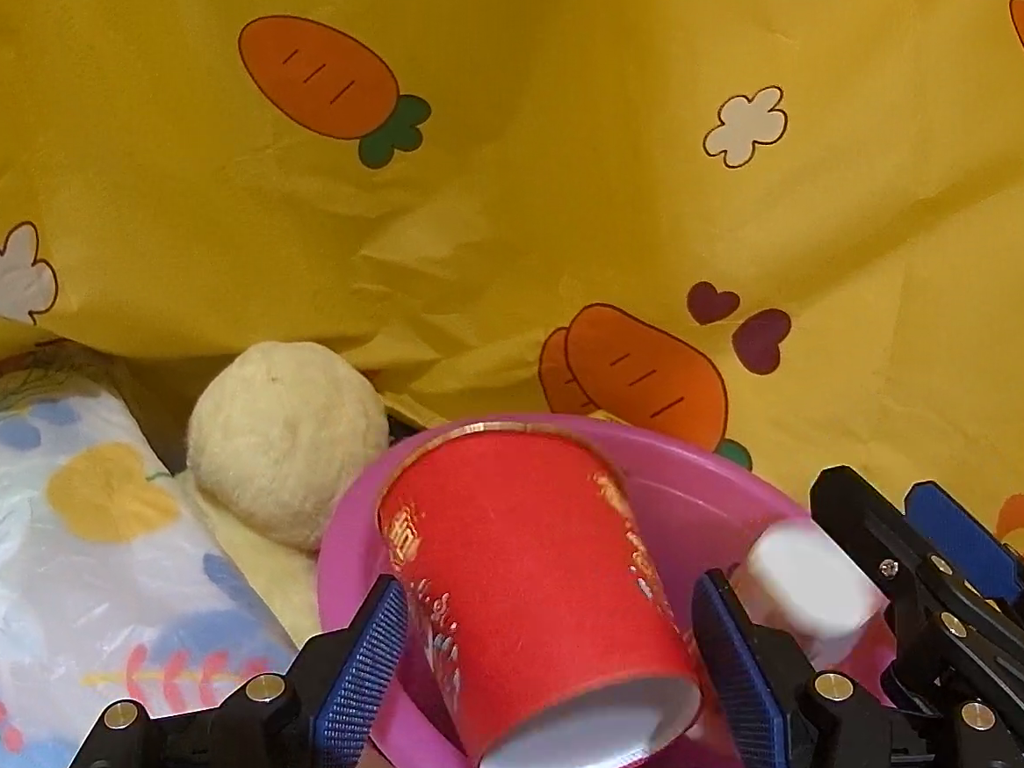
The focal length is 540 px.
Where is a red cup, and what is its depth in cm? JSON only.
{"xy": [531, 594], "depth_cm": 10.8}
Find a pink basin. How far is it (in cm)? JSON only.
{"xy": [355, 544], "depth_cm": 17.1}
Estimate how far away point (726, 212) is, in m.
0.316
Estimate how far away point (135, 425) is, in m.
0.255
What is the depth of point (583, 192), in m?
0.386
